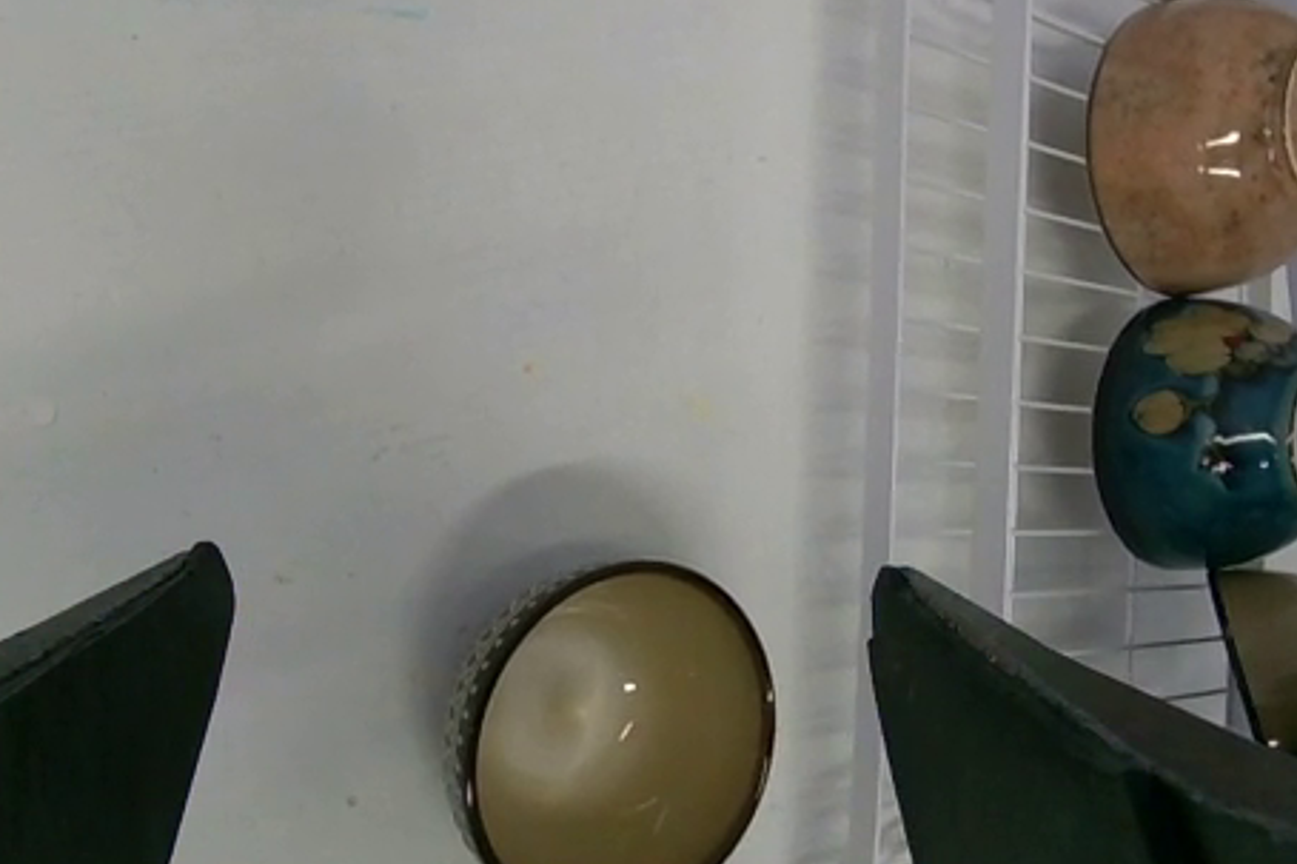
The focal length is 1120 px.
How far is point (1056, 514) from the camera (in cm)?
52.9
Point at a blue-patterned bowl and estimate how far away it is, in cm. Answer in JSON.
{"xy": [1227, 429], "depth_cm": 43.9}
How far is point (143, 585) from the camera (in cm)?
12.9
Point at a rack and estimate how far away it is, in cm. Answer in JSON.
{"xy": [1004, 295], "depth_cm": 35.6}
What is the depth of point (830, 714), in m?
0.461
